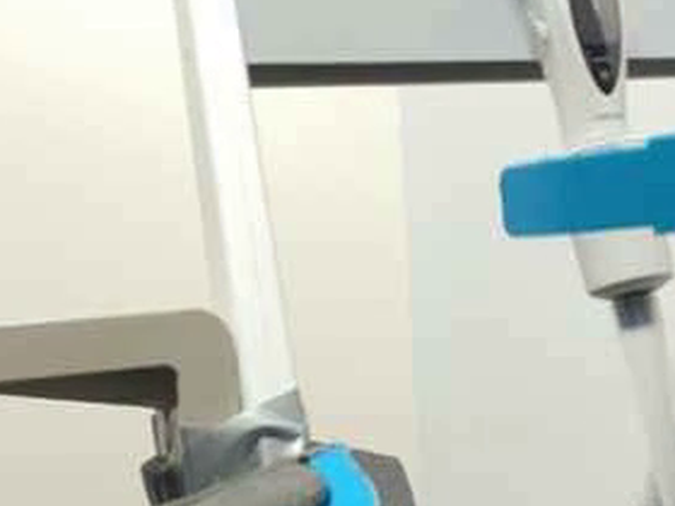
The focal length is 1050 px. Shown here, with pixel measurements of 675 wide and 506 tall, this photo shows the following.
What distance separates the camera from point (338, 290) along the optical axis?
1.053m

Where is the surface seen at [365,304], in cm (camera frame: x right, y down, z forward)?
(2.7, 5.2, 106.0)

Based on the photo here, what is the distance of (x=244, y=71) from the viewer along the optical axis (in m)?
0.414

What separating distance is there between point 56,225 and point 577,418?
0.536 metres

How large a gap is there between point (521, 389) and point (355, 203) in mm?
428

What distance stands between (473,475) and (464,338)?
0.302 feet

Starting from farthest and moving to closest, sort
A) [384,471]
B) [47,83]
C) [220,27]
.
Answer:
1. [47,83]
2. [220,27]
3. [384,471]

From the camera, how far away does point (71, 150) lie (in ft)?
3.216

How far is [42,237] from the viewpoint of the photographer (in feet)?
3.166

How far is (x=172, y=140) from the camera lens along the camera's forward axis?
101.3 centimetres

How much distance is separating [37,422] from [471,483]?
48.3cm

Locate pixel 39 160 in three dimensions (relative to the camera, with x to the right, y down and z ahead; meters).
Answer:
(-0.277, -0.087, 0.970)

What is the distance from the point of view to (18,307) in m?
0.954

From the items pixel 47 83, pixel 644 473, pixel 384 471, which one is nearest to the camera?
pixel 384 471

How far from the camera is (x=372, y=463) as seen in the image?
33.0 cm

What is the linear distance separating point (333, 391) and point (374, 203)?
19.5 cm

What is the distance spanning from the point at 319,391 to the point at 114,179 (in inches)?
11.29

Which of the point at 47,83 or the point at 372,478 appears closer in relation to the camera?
the point at 372,478

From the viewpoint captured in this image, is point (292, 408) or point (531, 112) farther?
point (531, 112)

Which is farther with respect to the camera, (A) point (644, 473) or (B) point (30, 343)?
(A) point (644, 473)

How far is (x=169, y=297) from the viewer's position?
1013 mm

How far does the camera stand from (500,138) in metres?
0.696

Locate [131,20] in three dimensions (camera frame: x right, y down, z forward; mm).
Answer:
(-197, -222, 1014)
